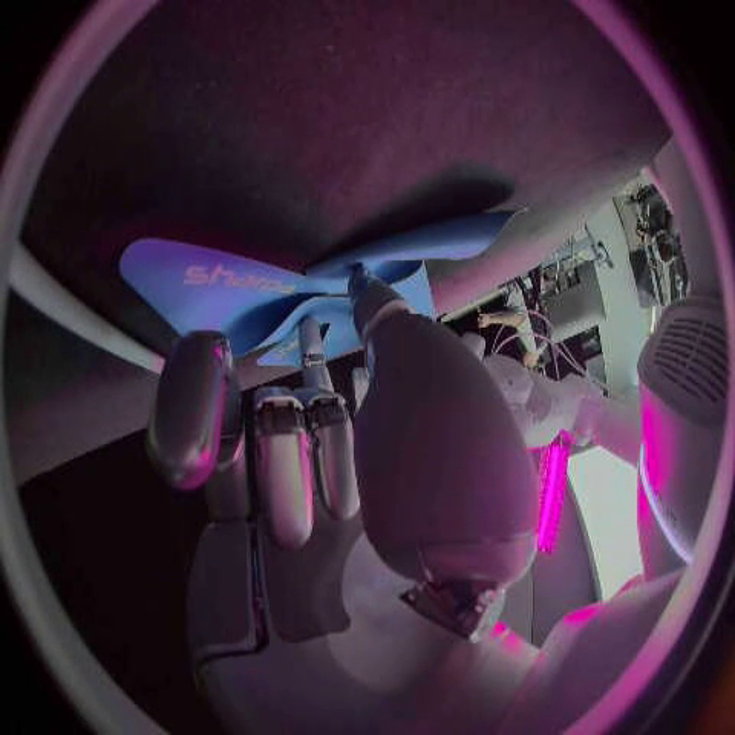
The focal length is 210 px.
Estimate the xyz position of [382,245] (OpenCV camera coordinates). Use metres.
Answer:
(0.010, -0.048, 0.096)

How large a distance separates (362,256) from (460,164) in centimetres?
5.9

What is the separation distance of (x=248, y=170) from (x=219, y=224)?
0.061 ft

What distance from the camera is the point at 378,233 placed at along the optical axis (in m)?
0.098

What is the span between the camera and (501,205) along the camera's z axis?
0.351 ft

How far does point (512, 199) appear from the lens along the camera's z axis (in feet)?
0.332

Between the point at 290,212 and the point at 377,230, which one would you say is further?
the point at 377,230

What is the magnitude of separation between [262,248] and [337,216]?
3.2 cm

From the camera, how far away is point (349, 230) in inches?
3.40

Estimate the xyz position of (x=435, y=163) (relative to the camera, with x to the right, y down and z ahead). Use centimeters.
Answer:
(2.9, -6.4, 6.3)

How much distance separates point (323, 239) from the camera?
0.279ft

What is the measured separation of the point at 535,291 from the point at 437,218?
91.2 centimetres

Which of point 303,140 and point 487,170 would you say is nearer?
point 303,140

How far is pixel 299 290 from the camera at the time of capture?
111 millimetres

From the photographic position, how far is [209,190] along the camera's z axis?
39 millimetres

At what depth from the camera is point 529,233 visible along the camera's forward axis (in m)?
0.180

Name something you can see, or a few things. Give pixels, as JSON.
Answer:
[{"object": "pinwheel", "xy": [261, 293]}]

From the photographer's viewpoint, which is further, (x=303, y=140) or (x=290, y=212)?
(x=290, y=212)
